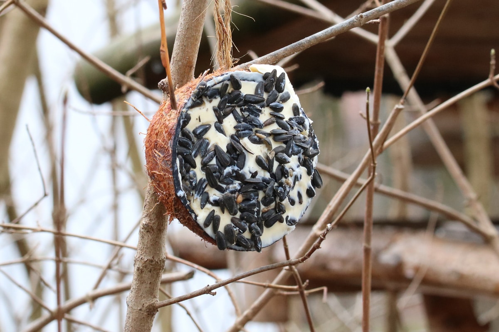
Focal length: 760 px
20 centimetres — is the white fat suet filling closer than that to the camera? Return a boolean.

False

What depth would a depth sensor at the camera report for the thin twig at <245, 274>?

41.0 centimetres.

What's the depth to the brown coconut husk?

44.0 centimetres.

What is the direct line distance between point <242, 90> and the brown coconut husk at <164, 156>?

6.3 centimetres.

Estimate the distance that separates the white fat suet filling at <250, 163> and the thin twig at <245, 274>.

8.1 centimetres.

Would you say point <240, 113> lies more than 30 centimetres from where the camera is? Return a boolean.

True

